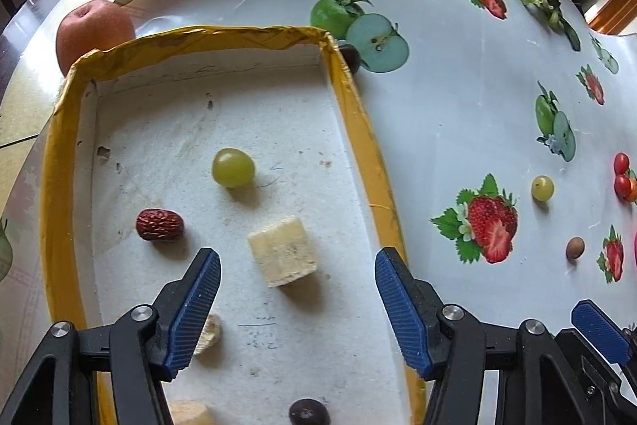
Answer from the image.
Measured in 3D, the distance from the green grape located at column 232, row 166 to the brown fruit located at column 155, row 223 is 5.7 cm.
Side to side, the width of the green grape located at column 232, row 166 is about 2.6 cm.
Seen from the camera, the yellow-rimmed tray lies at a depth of 19.3 cm.
